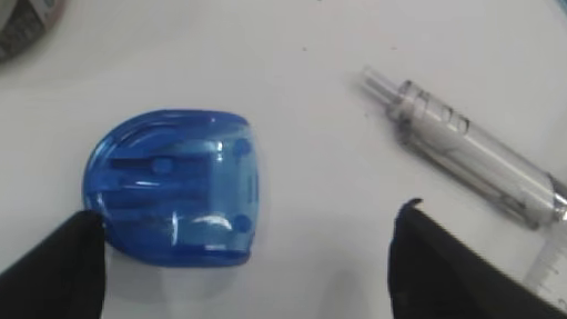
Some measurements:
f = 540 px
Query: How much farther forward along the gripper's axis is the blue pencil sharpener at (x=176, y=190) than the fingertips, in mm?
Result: 9 millimeters
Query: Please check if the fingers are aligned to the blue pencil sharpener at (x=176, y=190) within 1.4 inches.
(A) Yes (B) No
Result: A
